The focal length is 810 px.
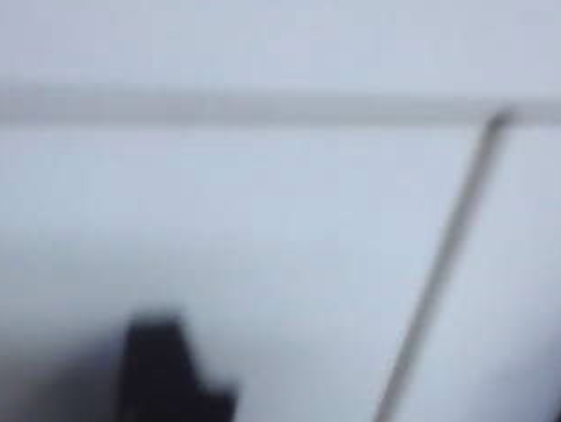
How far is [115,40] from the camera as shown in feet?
0.289

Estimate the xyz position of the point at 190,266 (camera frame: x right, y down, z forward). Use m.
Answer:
(-0.012, 0.007, 0.108)

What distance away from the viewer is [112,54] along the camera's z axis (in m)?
0.089

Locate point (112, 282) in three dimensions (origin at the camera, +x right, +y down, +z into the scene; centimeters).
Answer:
(-2.2, 0.9, 10.5)

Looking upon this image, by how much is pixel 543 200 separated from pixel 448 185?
1.8 cm

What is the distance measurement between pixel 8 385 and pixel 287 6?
0.203ft

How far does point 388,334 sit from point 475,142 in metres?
0.035

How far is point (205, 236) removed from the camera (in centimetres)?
10.6

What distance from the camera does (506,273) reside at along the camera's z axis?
0.423 ft

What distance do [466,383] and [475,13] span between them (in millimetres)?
68

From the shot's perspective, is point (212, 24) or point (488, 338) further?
point (488, 338)

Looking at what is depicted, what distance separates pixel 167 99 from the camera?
93 mm

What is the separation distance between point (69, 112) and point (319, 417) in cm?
6.9

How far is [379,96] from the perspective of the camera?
10.2 centimetres

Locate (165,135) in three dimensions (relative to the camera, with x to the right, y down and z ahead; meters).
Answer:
(-0.014, -0.009, 0.096)

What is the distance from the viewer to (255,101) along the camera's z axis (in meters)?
0.097

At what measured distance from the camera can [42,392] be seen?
111 millimetres

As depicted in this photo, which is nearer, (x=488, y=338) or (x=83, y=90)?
(x=83, y=90)

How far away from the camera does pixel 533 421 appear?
15.3 centimetres

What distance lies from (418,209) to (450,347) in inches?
1.22

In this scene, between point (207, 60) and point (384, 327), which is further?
point (384, 327)
